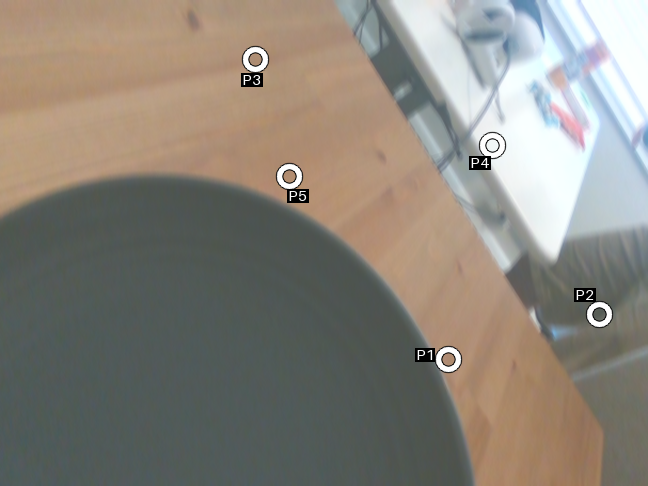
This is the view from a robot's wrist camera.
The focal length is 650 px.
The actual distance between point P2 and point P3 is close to 126.3 cm.
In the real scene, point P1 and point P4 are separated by 46.4 cm, point to point.
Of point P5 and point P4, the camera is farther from point P4.
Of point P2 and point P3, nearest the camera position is point P3.
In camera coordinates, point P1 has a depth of 57.0 cm.
